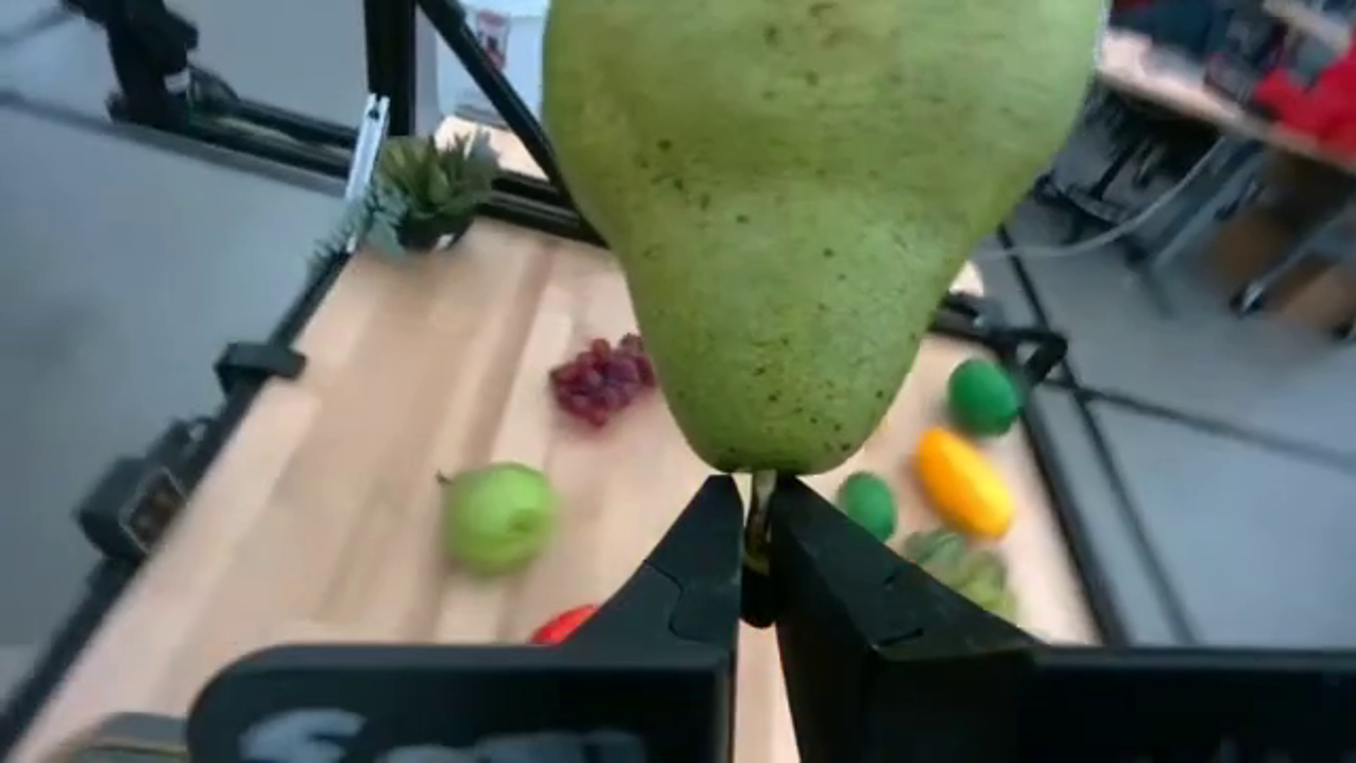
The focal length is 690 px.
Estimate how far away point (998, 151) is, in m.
0.087
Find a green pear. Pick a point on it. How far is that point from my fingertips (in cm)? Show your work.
Where the fingertips would meet: at (746, 502), depth ≈ 10.9 cm
Green pear: at (501, 499), depth ≈ 45.0 cm
Ahead = object depth - fingertip depth = 45.0 - 10.9 = 34.1 cm
Right of the fingertips ≈ -12.8 cm
Down from the fingertips ≈ 5.6 cm
Straight-line distance = √(ahead² + right² + down²) = √(34.1² + (-12.8)² + 5.6²) = 36.9 cm
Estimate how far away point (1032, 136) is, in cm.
8.7
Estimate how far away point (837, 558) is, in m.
0.075
